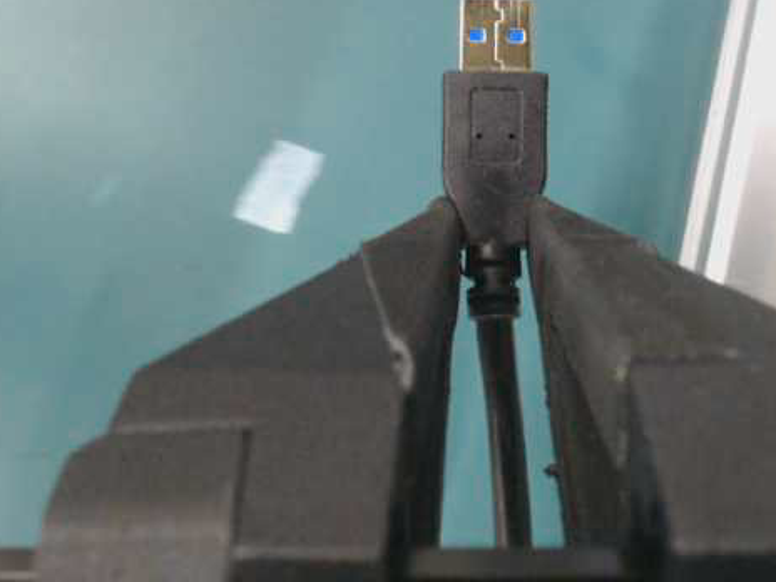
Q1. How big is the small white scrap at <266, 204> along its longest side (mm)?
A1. 18 mm.

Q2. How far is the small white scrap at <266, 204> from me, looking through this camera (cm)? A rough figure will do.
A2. 21 cm.

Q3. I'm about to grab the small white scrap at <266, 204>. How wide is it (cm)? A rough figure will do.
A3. 1 cm.

